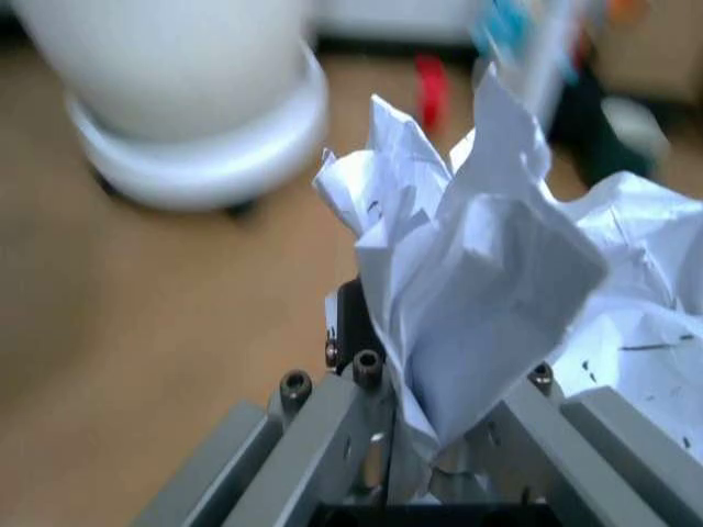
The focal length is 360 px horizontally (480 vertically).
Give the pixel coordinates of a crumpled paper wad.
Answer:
(482, 295)

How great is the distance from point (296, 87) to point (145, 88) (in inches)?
6.91

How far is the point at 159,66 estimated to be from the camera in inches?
14.88

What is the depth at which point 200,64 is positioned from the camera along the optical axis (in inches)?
15.08

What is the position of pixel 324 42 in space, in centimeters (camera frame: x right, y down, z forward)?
(-4.9, -34.8, 73.9)

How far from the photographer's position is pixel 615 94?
585 mm

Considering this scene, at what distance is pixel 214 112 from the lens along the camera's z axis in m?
0.415

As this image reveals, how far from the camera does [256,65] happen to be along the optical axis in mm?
406

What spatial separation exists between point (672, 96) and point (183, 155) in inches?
28.87

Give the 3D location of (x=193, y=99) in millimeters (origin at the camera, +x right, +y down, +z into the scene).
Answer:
(-175, -141, 402)

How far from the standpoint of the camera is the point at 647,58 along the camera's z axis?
55.6 cm

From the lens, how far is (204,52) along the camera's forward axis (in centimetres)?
37.8

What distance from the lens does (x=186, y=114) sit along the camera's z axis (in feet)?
1.345
